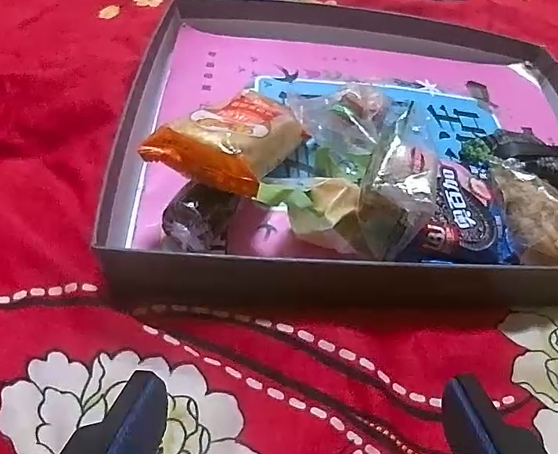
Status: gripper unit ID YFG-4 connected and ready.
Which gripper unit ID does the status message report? The reported gripper unit ID is YFG-4.
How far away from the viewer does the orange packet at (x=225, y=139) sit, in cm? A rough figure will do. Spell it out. nineteen centimetres
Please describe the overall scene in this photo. A shallow box or tray sits on a patterned cloth, holding several packaged items on top of a colourful printed lining. Some of the items are in clear wrappers and others in printed packets. Two dark gripper fingers show at the bottom of the view.
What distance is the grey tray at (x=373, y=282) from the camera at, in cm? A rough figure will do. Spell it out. twenty centimetres
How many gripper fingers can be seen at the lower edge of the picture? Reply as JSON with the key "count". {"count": 2}
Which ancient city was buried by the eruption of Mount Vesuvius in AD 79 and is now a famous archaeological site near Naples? Pompeii was buried by that eruption, as was nearby Herculaneum.
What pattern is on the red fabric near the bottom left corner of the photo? It has a large pale flower with dark outlined petals.
